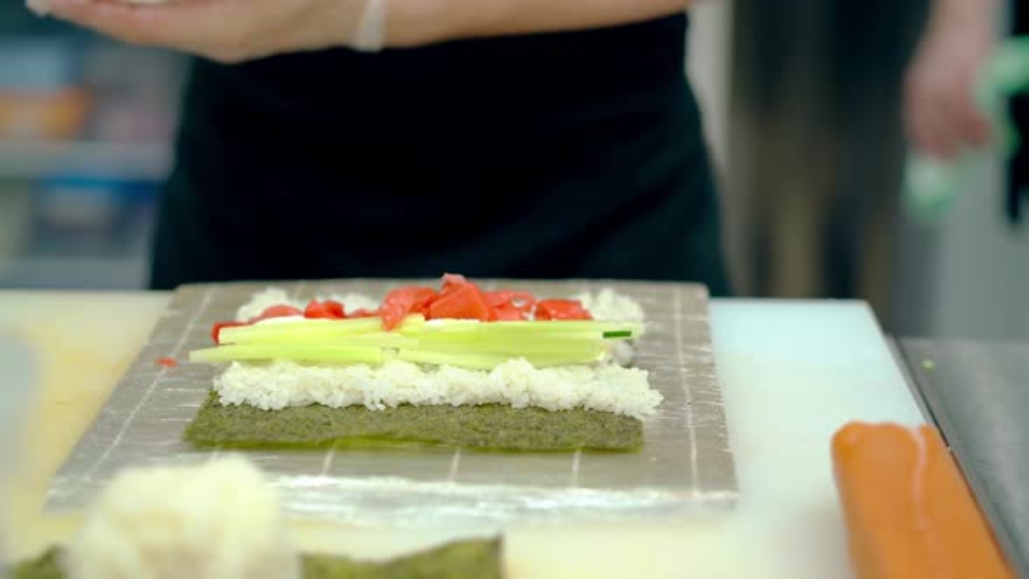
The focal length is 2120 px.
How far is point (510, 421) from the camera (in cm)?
103.2
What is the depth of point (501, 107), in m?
1.337
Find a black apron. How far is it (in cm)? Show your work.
Pixel: (445, 163)
Edge pixels: (168, 183), (701, 152)
Size in the image = √((701 − 168)² + (183 − 152)²) = 534 px
True size ≈ 34.0 cm
Depth = focal length × true size / size in the image = 2120 × 34.0 / 534 = 135.0 cm
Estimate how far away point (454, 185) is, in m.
1.343
